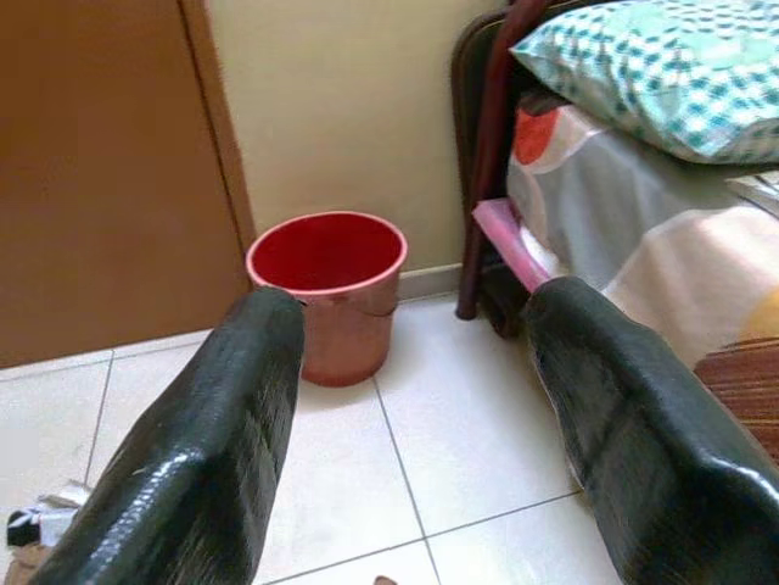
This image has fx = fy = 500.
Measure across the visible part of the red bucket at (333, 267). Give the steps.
True size ~ 34.3 cm
Edge pixels: (306, 216), (382, 362)
Size in the image = sqrt((382 - 306)**2 + (362 - 216)**2) = 165 px
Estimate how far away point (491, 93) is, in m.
0.839
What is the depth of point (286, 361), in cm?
8.1
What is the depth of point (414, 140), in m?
0.982
